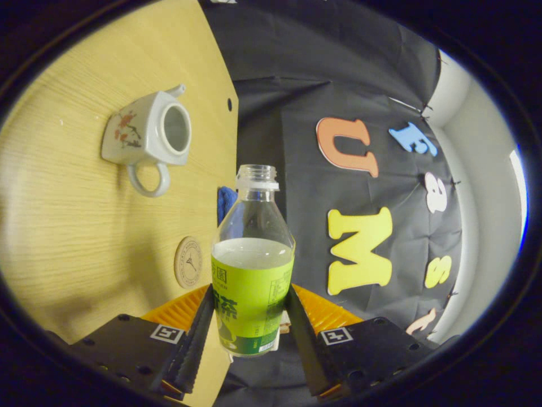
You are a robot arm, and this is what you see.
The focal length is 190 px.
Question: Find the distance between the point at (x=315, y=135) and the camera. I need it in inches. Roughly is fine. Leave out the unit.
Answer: 30

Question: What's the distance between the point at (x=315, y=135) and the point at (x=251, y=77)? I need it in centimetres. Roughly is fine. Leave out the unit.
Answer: 57

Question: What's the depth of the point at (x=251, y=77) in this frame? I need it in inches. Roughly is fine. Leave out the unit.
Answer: 32

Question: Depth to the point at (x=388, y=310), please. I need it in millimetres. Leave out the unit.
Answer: 562

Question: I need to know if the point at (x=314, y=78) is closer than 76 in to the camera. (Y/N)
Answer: Y

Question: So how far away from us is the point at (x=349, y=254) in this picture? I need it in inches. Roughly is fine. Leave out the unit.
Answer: 25

